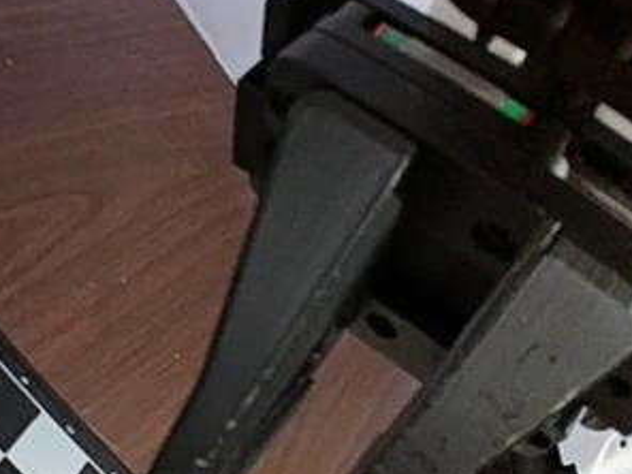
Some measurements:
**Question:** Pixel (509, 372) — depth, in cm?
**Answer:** I'd say 9.4 centimeters.

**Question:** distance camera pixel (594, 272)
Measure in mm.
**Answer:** Somewhere near 96 millimeters.

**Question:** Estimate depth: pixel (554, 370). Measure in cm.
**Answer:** That's 9.3 centimeters.

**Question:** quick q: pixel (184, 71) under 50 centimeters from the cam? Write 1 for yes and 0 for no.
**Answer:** 0

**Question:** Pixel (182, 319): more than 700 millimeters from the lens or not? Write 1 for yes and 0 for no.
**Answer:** 0

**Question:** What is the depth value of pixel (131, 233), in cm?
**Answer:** Around 43.7 centimeters.

